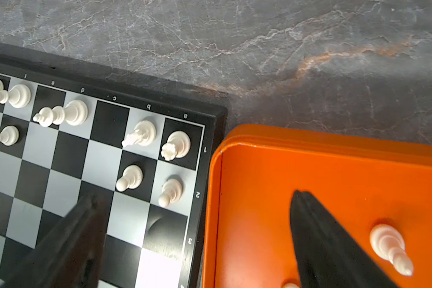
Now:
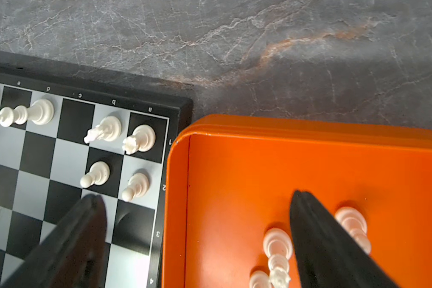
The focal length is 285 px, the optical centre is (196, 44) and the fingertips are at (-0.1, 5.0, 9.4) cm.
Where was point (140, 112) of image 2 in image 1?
[175, 118]
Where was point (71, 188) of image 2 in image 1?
[103, 190]
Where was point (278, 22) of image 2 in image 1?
[317, 35]
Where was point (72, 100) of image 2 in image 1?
[106, 103]
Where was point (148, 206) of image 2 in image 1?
[181, 213]
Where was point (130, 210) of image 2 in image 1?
[161, 216]
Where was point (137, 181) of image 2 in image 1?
[172, 187]
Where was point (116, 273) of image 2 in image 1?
[146, 277]
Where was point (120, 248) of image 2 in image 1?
[151, 253]
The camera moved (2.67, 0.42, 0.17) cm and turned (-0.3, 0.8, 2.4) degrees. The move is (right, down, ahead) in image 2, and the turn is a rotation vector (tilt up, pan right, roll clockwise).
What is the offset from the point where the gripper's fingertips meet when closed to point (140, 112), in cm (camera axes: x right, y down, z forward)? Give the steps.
Same point in image 1: (175, 118)
Lens distortion: small
Without the rotation = (175, 118) rotated by (0.3, -0.8, -2.4) degrees = (174, 117)
Shift in x = 174 - 140 = 34 px
Pixels from centre = 174 - 196 = -22 px
Depth = (focal length * move right - pixels from centre * move ahead) / shift = (285 * 2.67 - (-22) * 0.17) / 34 = (760.95 - (-3.74)) / 34 = 764.69 / 34 = 22.5 cm
Right of the camera ~ -4.4 cm
Down from the camera ~ 5.1 cm
From the fingertips = (right, down, depth) - fingertips = (-4.4, 5.1, 22.5) - (-0.1, 5.0, 9.4) = (-4.3, 0.1, 13.1) cm
Is that point where the fingertips would close? no
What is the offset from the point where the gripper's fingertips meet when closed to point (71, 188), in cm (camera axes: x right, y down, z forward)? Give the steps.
Same point in image 1: (103, 190)
Lens distortion: small
Without the rotation = (103, 190) rotated by (0.3, -0.8, -2.4) degrees = (105, 193)
Shift in x = 105 - 71 = 34 px
Pixels from centre = 105 - 196 = -91 px
Depth = (focal length * move right - pixels from centre * move ahead) / shift = (285 * 2.67 - (-91) * 0.17) / 34 = (760.95 - (-15.47)) / 34 = 776.42 / 34 = 22.8 cm
Right of the camera ~ -10.0 cm
Down from the camera ~ 10.8 cm
From the fingertips = (right, down, depth) - fingertips = (-10.0, 10.8, 22.8) - (-0.1, 5.0, 9.4) = (-9.9, 5.8, 13.4) cm
Is that point where the fingertips would close? no
